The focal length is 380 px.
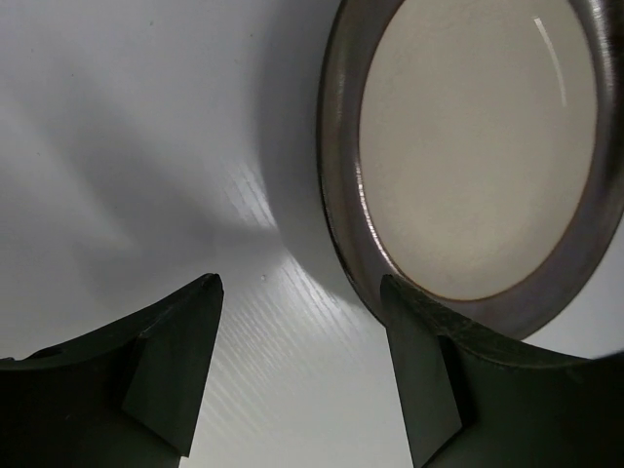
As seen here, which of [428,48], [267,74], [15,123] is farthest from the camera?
[428,48]

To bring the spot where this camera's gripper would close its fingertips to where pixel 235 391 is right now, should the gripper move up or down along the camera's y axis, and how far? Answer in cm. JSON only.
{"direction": "down", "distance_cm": 5.4}

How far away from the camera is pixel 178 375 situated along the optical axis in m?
0.102

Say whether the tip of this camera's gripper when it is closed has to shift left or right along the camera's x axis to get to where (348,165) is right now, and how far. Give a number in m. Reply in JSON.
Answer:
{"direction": "right", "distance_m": 0.020}

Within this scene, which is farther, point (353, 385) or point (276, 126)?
point (353, 385)

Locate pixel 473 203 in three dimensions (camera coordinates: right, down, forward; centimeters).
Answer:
(8.7, -2.0, 20.9)

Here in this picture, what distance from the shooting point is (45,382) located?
0.053 m

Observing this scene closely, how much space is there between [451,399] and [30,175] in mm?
144

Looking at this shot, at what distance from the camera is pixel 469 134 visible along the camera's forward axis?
0.653 feet

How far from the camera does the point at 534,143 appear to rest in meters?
0.218

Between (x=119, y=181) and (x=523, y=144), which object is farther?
(x=523, y=144)

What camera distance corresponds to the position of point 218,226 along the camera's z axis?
6.25 inches

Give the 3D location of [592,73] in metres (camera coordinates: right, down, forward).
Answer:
(0.160, -0.096, 0.217)

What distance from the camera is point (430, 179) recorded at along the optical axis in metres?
0.194

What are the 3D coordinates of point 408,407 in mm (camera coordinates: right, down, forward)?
(27, 48, 110)

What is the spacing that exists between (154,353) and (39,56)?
10.7cm

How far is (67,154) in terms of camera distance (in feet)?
0.430

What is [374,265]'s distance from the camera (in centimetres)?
16.9

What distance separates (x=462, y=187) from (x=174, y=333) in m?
0.165

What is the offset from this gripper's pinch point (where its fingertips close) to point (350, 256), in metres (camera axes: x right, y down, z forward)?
(0.021, -0.009, 0.010)

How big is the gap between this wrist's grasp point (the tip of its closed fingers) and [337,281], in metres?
0.044

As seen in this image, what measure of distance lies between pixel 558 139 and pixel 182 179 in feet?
0.697

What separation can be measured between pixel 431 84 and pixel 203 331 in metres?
0.152

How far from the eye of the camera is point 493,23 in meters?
0.191

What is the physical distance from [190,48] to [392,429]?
223 millimetres

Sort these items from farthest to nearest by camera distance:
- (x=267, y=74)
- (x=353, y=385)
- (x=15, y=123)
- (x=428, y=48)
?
1. (x=353, y=385)
2. (x=428, y=48)
3. (x=267, y=74)
4. (x=15, y=123)

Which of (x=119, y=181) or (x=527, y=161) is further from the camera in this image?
(x=527, y=161)
